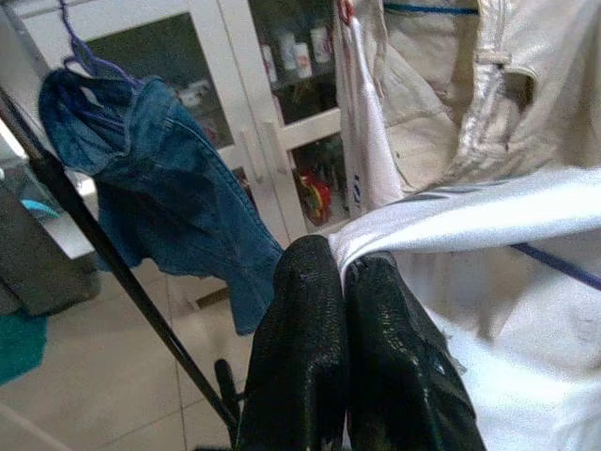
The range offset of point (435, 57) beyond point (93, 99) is 93 mm.
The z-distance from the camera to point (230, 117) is 875 mm.
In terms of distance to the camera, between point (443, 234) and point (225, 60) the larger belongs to point (225, 60).
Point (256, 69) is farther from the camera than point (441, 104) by 261 mm.
